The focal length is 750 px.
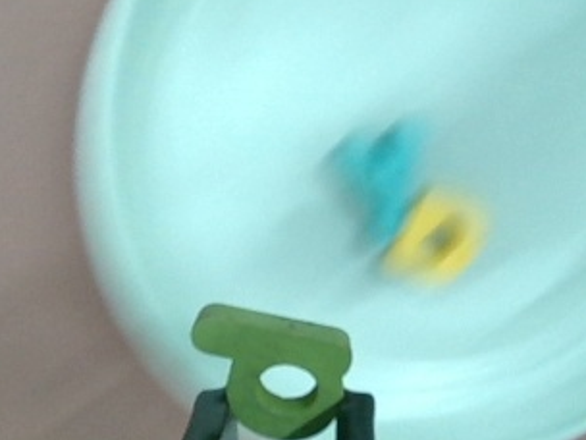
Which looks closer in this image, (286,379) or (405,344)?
(286,379)

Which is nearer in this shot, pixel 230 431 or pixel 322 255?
pixel 230 431

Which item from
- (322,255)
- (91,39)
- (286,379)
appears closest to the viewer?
(286,379)

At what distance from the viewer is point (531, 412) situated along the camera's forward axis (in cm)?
23.8

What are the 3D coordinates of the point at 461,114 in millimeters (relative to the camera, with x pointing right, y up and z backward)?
(50, 31, -216)

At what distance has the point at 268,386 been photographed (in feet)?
0.525

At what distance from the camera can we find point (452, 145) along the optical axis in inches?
8.63

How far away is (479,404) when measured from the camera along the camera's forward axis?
23.9 cm

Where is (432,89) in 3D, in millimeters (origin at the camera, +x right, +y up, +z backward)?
(41, 38, -213)

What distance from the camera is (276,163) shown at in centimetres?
21.4

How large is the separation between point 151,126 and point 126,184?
0.055 ft

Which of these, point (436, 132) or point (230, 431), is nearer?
point (230, 431)

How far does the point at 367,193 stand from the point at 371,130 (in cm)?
1.9

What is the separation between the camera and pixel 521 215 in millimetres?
229

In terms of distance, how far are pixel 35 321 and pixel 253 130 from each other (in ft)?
0.281

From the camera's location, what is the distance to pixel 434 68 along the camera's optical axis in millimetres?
211

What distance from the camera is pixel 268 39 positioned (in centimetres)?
20.3

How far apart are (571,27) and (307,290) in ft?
0.362

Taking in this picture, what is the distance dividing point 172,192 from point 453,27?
9.2cm

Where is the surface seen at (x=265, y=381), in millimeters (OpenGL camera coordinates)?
(-6, -34, -163)

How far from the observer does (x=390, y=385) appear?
0.236 metres

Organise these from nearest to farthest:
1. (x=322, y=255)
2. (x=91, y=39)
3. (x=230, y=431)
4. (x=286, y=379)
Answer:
(x=230, y=431)
(x=286, y=379)
(x=91, y=39)
(x=322, y=255)
